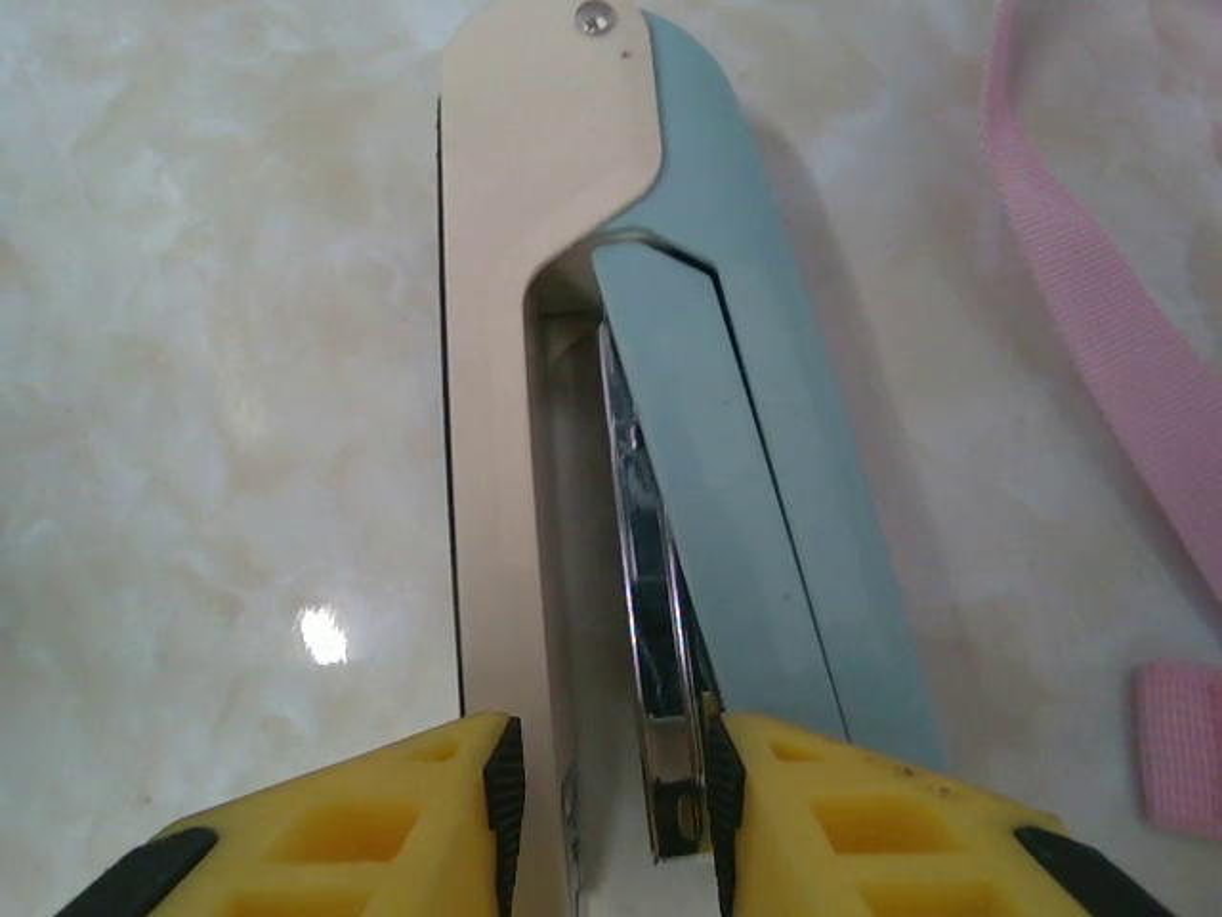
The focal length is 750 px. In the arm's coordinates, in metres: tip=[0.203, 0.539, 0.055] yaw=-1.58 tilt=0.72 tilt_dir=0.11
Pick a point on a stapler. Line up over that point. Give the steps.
Stapler: at (516, 383)
Where the gripper would land: (629, 736)
Error right in the image ≈ -0.014 m
Error up in the image ≈ 0.051 m
Image right, in the arm's axes = (cos(yaw), sin(yaw)) = (cos(-1.58), sin(-1.58)) = (-0.009, -1.000)
Image up, in the arm's axes = (-sin(yaw), cos(yaw)) = (1.000, -0.009)
Move = error right × image right + error up × image up = -0.014 × (-0.009, -1.000) + 0.051 × (1.000, -0.009) = (0.051, 0.014) m
Goal = tip + move = (0.203, 0.539) + (0.051, 0.014) = (0.254, 0.553) m
Distance to move = √(0.051² + 0.014²) = 0.053 m
Lined up to begin with (within 0.02 m)? 0.053 ≥ 0.02, so no
